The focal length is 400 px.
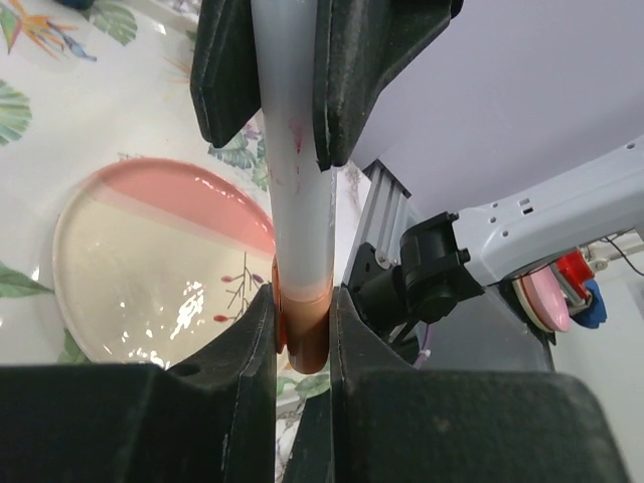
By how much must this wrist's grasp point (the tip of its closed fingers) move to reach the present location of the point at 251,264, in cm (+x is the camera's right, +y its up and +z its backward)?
(-6.1, 0.2, -21.4)

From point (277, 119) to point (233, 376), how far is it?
0.156ft

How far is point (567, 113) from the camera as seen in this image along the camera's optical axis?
0.559 m

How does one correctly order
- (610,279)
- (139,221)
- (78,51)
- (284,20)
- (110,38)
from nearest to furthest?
(284,20) < (139,221) < (78,51) < (110,38) < (610,279)

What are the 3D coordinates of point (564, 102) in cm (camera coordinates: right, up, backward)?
(33.8, 20.4, -55.1)

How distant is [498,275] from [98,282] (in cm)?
32.2

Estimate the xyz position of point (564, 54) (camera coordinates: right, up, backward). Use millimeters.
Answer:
(316, 253, -515)

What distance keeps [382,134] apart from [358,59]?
0.611 metres

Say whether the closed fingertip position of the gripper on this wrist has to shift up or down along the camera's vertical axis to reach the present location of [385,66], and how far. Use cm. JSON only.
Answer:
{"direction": "up", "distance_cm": 6.2}

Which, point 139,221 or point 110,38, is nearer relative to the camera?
point 139,221

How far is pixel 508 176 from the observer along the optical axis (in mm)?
643

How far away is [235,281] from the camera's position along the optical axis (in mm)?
342

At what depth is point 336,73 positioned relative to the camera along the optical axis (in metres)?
0.062

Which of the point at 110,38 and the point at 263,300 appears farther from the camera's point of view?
the point at 110,38

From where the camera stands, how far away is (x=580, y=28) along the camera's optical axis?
493 mm

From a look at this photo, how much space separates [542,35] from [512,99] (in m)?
0.086

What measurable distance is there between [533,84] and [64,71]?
562 millimetres

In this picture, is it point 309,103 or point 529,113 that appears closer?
point 309,103

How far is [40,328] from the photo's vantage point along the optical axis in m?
0.234

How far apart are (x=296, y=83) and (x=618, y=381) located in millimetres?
2082

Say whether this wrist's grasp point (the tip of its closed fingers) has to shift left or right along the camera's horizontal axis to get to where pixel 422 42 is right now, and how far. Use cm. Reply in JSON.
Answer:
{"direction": "right", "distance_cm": 3.3}

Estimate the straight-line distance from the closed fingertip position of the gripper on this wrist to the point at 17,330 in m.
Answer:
0.190

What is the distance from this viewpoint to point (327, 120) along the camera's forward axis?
0.064 meters

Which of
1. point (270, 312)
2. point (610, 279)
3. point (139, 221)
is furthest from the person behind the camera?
point (610, 279)

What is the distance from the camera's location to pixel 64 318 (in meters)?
0.237

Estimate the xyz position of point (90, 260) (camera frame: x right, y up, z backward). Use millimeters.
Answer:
(-157, -9, -262)

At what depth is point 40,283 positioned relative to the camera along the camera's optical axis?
24.4 cm
